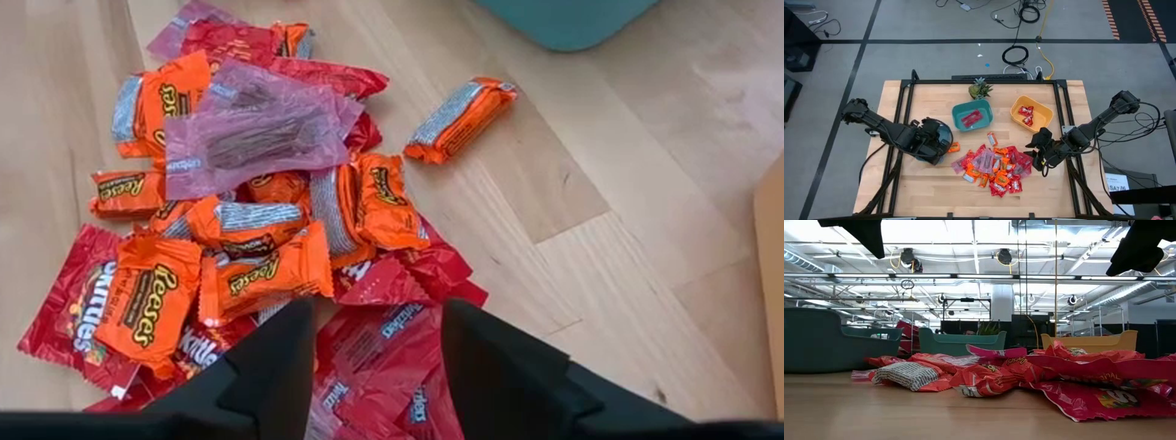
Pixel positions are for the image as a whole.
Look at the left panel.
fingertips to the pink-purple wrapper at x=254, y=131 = 216 mm.
